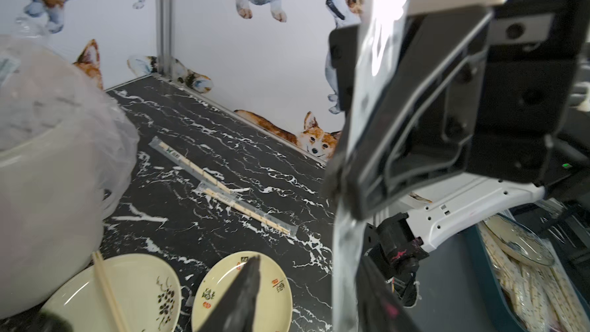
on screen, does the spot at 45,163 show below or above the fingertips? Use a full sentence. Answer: The spot at 45,163 appears above the fingertips in the image.
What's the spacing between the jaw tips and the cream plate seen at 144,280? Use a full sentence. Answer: From the end effector fingertips to the cream plate seen at 144,280 it is 35.7 centimetres.
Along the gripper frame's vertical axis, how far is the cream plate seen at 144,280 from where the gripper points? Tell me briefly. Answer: Move the gripper 22.4 centimetres down.
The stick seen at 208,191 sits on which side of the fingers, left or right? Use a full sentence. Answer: In the photo, the stick seen at 208,191 is found to the left of the gripper.
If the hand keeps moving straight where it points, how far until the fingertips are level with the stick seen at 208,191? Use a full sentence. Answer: The fingertips would come level with the stick seen at 208,191 after a forward move of 31.0 centimetres.
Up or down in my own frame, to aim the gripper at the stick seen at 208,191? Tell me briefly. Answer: The gripper should go down.
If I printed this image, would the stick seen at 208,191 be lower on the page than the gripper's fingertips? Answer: No.
